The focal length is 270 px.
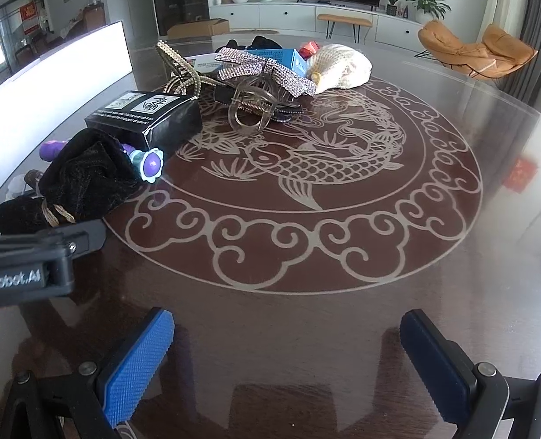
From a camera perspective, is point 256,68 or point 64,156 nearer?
point 64,156

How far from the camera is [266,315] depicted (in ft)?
0.390

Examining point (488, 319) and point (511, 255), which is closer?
point (488, 319)

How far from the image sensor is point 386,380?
95 mm

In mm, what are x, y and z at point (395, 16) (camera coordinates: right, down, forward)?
(1194, -2052, 1898)

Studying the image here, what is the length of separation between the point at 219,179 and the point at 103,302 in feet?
0.353

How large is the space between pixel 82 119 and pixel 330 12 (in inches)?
107.72

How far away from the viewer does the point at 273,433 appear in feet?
0.276

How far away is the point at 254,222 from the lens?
0.505 ft

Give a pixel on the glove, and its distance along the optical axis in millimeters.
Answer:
(82, 181), 133 millimeters

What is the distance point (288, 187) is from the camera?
17.1 cm

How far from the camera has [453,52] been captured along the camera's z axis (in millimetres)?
1211

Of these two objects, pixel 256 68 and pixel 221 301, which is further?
pixel 256 68

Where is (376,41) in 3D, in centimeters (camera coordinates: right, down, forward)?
(101.2, -178.0, 209.4)

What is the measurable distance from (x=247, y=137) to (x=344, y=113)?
97mm

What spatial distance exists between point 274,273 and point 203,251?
0.040m

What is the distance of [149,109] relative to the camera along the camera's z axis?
0.603 ft

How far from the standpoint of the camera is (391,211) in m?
0.156
